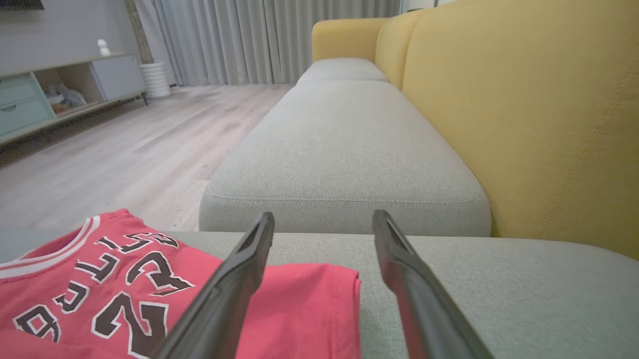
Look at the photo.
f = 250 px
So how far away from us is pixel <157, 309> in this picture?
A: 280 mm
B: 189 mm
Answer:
B: 189 mm
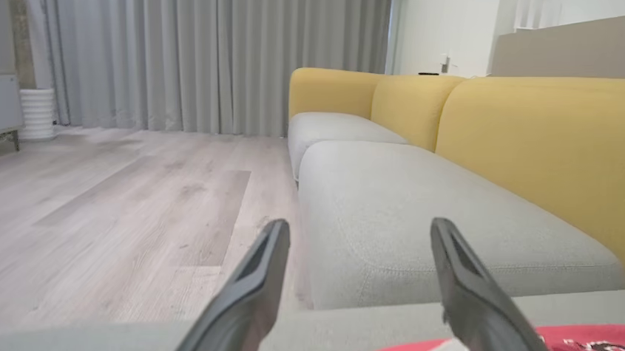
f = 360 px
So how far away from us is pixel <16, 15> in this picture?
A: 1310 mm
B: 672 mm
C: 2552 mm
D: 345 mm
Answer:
C: 2552 mm
